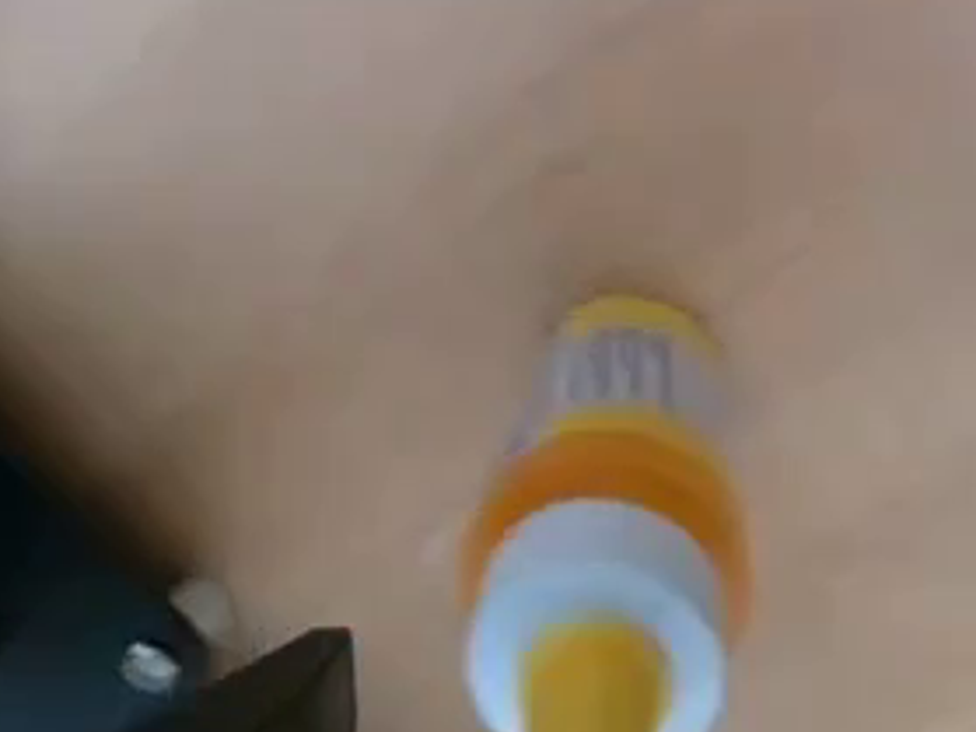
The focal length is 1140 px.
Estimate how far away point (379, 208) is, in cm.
19.3
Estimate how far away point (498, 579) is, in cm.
11.8
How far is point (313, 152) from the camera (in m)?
0.191
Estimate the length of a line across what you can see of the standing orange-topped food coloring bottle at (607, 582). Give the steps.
Actual size ≈ 3.2 cm
Edges: (467, 587), (750, 578)
Apparent size = sqrt((750 - 467)^2 + (587 - 578)^2) = 283 px
